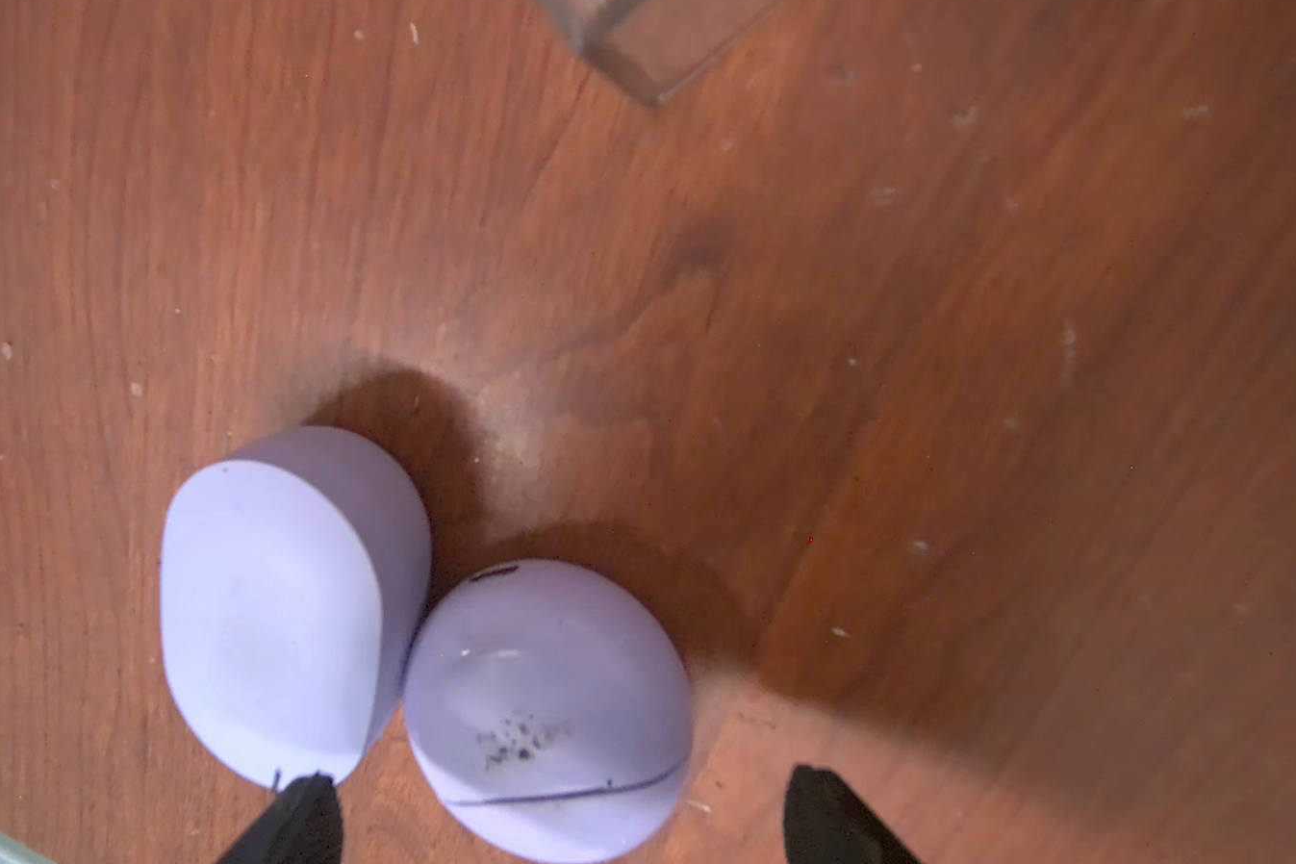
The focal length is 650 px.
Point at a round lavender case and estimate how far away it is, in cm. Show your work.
Position in the image: (544, 708)
Opposite edges: (404, 685), (693, 738)
Apparent size = √((693 − 404)² + (738 − 685)²) = 294 px
True size ≈ 4.6 cm
Distance = focal length × true size / apparent size = 650 × 4.6 / 294 = 10.2 cm
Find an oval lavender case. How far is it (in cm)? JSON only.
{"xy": [284, 619], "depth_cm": 9.8}
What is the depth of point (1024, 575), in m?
0.10
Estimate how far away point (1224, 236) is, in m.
0.08
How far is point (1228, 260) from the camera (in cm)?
8.0
